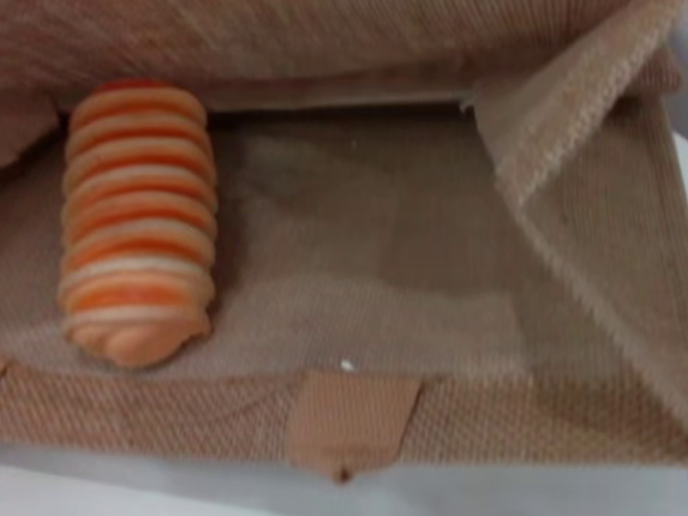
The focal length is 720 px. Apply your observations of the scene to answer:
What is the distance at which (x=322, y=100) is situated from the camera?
0.33m

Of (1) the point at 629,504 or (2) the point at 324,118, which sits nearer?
(1) the point at 629,504

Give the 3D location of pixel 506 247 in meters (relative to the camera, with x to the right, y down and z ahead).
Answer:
(0.063, -0.004, 0.283)

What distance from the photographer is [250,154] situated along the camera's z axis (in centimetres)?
33.9

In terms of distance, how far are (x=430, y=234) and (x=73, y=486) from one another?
16.2 cm

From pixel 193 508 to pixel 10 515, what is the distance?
0.212 feet

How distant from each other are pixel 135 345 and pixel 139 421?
0.03 meters

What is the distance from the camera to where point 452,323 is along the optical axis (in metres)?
0.26

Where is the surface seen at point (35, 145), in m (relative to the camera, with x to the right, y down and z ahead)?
(-0.148, -0.054, 0.352)

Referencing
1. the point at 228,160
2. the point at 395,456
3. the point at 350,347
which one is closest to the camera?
the point at 395,456

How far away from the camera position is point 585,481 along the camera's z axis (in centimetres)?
24.4

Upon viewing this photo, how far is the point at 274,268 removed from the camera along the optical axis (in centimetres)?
29.2

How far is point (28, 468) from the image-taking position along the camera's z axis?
264 mm

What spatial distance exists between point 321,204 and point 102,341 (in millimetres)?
106

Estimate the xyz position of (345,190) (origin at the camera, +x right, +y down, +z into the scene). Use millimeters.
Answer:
(1, -30, 316)

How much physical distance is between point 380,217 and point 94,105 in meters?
0.13

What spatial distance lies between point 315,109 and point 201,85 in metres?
0.06

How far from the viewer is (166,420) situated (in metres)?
0.25

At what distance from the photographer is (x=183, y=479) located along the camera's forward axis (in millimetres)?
256

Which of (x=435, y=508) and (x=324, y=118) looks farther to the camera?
(x=324, y=118)

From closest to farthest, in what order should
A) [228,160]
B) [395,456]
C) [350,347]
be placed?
[395,456]
[350,347]
[228,160]

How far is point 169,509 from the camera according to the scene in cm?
25.0
